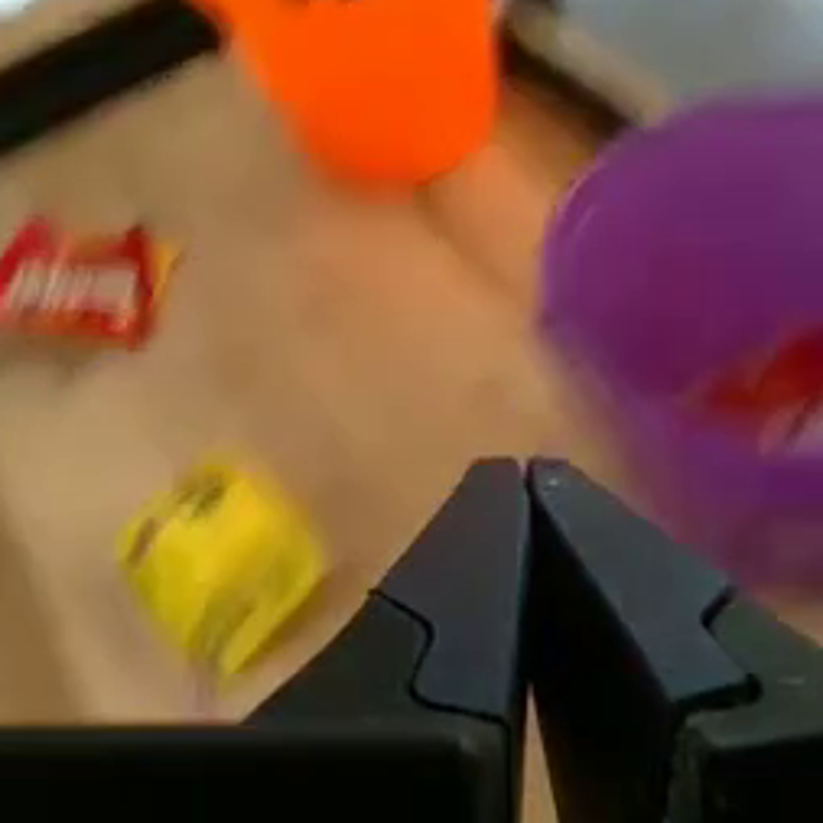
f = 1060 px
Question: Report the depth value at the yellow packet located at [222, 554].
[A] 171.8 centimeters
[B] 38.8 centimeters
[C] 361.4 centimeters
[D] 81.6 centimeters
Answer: B

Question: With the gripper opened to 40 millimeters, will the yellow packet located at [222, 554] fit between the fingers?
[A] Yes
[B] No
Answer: B

